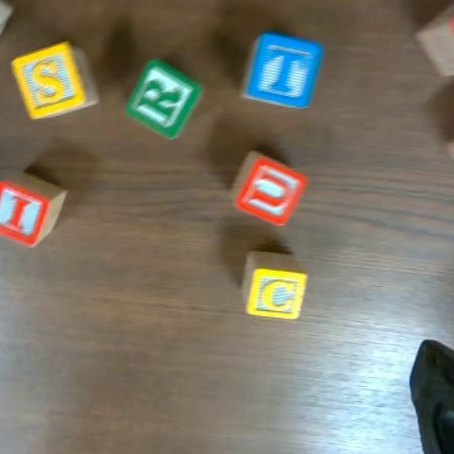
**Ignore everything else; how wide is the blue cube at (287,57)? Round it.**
3 cm

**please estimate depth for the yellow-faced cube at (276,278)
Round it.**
24 cm

